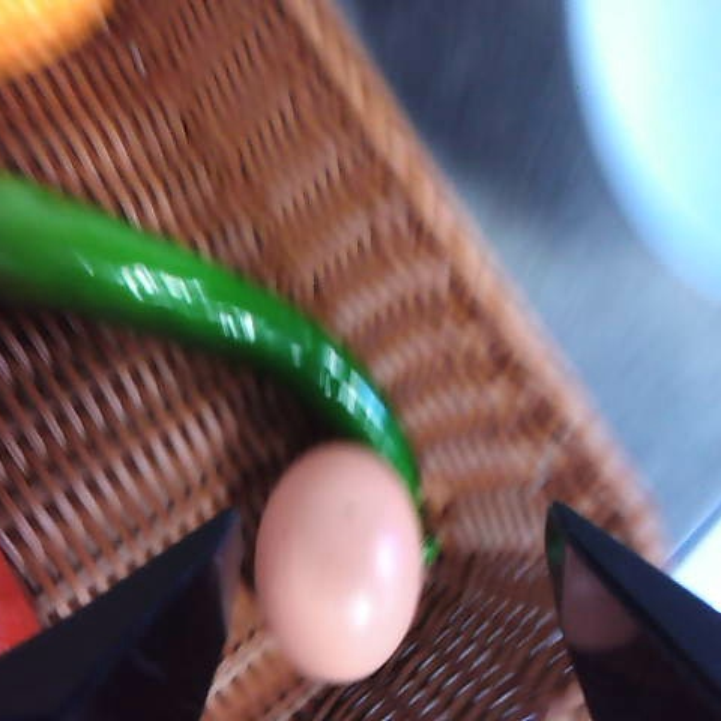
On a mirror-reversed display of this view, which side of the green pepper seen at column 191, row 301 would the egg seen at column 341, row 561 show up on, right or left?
left
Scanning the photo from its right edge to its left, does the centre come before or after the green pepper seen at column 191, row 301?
before
